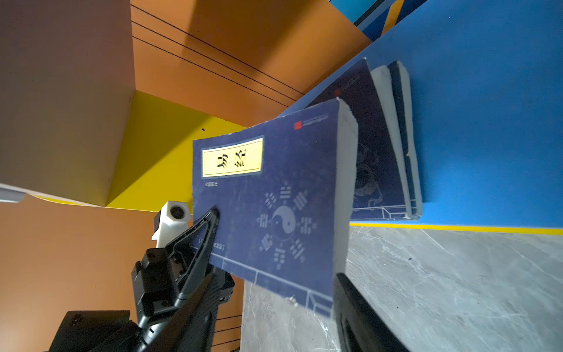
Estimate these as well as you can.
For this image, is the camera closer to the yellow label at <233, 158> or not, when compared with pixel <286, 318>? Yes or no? Yes
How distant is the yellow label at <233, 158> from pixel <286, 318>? About 46.7 cm
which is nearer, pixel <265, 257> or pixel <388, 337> Pixel <388, 337>
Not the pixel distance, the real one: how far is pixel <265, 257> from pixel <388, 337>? About 11.0 cm
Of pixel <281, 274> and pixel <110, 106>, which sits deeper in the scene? Pixel <110, 106>
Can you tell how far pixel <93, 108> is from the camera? About 19.4 cm
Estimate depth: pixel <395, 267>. About 30.5 cm
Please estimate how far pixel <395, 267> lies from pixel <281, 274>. About 25.3 cm
